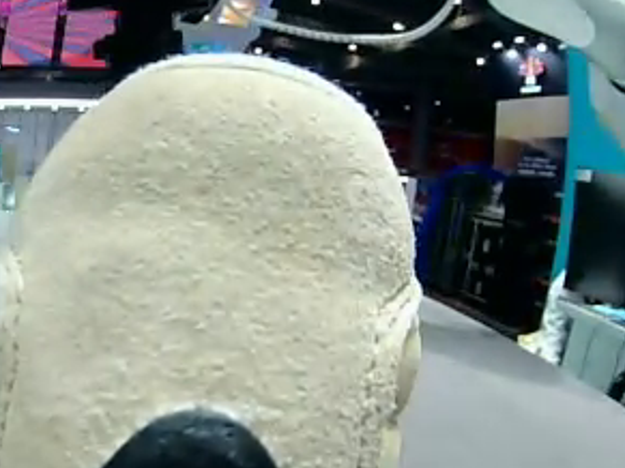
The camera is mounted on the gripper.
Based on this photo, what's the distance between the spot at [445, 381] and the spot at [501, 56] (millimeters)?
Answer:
5548 mm.
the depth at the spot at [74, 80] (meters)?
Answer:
4.674 m.
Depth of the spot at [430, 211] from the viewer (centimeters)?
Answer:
549.5 cm.
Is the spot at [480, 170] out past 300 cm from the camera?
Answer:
Yes.
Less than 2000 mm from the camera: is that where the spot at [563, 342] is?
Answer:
Yes.
